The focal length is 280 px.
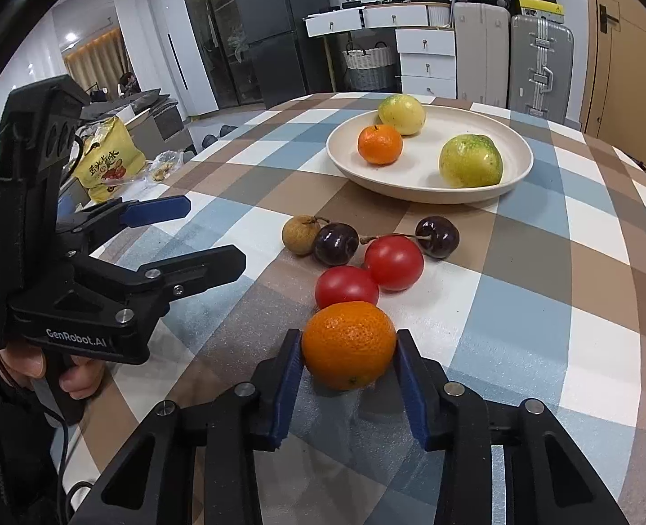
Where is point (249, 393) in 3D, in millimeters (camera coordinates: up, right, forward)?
(-40, -24, 77)

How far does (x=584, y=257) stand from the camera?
0.14m

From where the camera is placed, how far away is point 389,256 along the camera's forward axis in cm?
15.0

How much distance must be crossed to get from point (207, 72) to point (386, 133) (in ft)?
10.76

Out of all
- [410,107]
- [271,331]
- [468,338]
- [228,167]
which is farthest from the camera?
[228,167]

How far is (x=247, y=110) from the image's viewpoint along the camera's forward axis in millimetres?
2513

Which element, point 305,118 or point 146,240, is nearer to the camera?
point 146,240

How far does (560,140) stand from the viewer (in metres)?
0.26

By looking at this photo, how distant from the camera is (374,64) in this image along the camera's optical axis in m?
1.52

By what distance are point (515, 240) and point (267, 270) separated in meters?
0.19

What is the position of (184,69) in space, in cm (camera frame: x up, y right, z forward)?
(236.9, -177.5, 247.3)

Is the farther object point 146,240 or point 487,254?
point 146,240

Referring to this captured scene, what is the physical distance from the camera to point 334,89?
1.94 meters

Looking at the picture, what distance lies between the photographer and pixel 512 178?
20.6 centimetres

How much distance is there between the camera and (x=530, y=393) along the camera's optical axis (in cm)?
10.1

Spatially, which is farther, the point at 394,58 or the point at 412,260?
the point at 394,58

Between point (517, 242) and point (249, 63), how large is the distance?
9.236ft

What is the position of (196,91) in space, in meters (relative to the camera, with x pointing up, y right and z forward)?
(2.116, -1.625, 2.687)

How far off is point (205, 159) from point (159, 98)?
1668 mm

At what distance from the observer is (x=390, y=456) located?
0.339 ft

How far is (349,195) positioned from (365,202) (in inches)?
0.73

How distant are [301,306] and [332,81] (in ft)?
7.54

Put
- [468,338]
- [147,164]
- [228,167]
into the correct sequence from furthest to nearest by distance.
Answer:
1. [147,164]
2. [228,167]
3. [468,338]
